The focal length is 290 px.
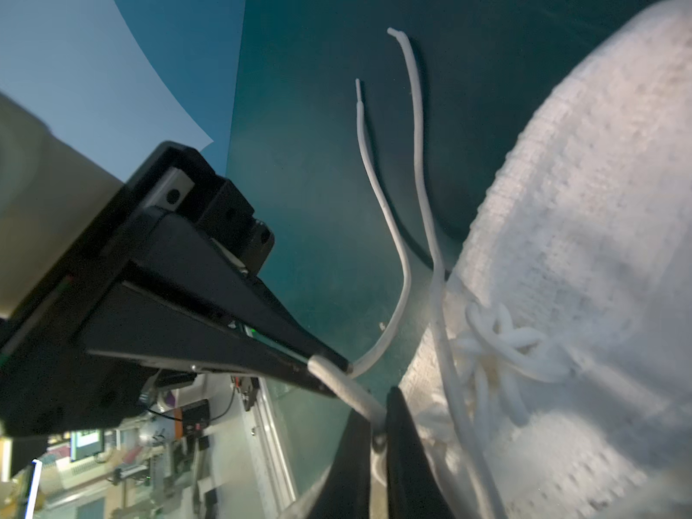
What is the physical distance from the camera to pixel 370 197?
8.23 inches

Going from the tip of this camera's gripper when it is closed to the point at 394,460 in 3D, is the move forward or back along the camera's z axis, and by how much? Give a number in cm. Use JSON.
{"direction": "back", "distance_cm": 3.7}

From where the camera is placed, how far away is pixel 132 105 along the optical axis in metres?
0.514

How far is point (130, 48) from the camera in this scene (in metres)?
0.467

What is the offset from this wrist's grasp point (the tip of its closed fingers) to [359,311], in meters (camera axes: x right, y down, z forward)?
(0.003, -0.007, 0.133)

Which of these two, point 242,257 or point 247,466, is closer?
point 242,257

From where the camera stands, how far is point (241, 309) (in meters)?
0.097

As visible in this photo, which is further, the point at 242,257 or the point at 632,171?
the point at 242,257

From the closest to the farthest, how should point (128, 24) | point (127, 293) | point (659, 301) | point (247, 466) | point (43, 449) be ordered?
point (659, 301) < point (127, 293) < point (43, 449) < point (128, 24) < point (247, 466)

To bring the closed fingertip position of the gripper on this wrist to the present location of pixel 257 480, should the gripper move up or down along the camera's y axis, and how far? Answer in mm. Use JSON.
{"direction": "down", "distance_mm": 270}

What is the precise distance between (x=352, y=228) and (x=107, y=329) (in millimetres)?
163

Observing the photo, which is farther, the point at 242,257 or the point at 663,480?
the point at 242,257

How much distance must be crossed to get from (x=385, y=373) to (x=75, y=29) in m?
0.605

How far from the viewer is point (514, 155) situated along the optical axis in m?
0.087

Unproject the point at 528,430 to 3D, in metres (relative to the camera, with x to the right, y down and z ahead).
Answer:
(0.057, 0.050, 0.089)

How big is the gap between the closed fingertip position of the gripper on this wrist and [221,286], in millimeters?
60

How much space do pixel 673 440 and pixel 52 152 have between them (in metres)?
0.181

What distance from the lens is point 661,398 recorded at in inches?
2.62

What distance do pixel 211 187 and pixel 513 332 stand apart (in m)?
0.133

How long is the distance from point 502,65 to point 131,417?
21.0 centimetres

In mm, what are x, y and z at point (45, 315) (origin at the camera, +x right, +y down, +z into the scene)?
(-84, 14, 93)

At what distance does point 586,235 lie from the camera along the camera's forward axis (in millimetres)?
79

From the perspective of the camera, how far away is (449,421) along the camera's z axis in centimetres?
10.3

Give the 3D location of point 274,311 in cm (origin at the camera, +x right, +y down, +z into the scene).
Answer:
(-2.3, 1.5, 9.9)

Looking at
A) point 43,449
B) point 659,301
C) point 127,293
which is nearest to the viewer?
point 659,301

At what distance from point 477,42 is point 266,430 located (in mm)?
479

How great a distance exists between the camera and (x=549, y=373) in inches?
3.25
